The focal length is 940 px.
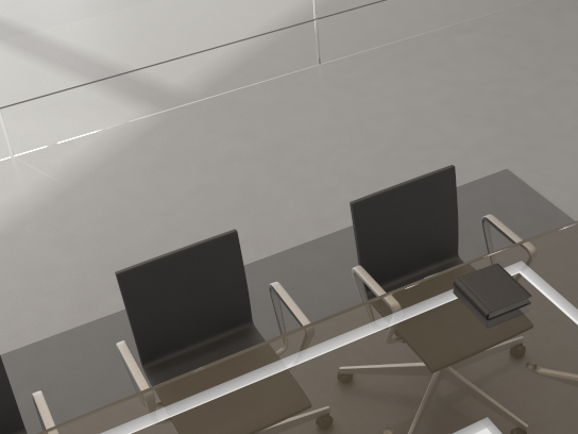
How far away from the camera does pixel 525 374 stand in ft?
8.56

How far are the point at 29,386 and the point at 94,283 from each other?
0.63 m

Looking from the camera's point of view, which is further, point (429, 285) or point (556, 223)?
point (556, 223)

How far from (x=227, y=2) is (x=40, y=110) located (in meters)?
1.17

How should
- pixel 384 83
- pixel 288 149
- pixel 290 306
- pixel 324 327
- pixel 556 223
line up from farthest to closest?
pixel 384 83
pixel 288 149
pixel 556 223
pixel 290 306
pixel 324 327

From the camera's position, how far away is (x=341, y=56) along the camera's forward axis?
5.76 m

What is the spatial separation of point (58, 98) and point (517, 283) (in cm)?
305

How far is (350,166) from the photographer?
4.81 meters

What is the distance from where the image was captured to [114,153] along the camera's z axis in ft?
16.7

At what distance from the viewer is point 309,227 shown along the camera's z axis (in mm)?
4429

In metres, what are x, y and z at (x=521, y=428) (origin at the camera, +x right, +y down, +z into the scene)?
(0.61, 0.55, 2.46)

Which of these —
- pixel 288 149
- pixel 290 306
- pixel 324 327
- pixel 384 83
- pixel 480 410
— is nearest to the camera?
pixel 480 410

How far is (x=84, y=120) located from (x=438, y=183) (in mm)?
2547

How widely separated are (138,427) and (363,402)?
62cm

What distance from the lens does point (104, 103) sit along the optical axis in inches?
205

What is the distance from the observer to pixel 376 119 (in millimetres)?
5161

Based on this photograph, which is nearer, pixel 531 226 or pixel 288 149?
pixel 531 226

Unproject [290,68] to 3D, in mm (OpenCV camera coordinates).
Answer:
(10, -887, 5642)

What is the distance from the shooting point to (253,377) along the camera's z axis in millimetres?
2683

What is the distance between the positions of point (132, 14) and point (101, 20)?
0.55ft

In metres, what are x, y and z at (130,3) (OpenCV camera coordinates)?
(-0.83, -1.12, 4.98)

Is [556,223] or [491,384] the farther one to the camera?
[556,223]

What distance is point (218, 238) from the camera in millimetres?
3091
